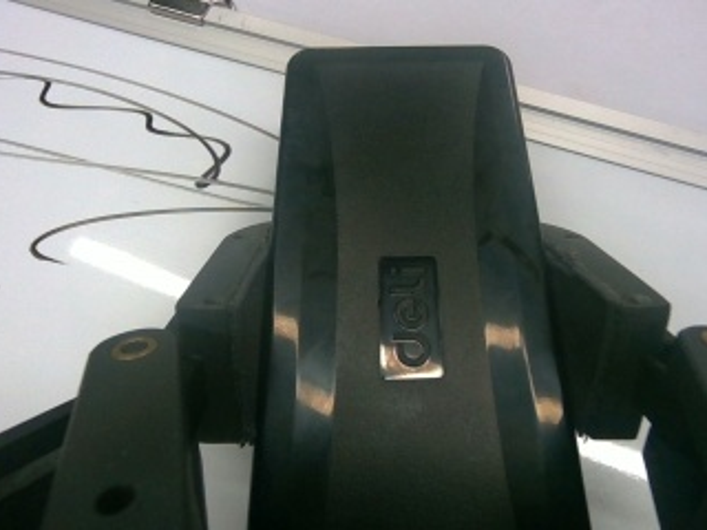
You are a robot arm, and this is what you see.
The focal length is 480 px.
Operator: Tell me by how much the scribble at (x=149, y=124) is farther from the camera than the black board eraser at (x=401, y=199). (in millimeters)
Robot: 49 millimetres.
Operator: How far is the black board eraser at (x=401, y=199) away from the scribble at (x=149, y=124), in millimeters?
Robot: 87 millimetres.
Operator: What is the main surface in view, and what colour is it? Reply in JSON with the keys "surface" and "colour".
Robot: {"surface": "whiteboard", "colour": "white"}
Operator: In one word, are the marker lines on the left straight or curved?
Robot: Curved
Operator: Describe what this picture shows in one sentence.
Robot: A dark object with "deli" on it is held between two black gripper fingers in front of a white surface with dark lines drawn on it.
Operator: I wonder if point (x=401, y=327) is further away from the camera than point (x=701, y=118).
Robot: No.
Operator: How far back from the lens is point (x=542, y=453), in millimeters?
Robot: 69 millimetres.
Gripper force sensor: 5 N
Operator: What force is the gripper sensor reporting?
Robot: 5 N
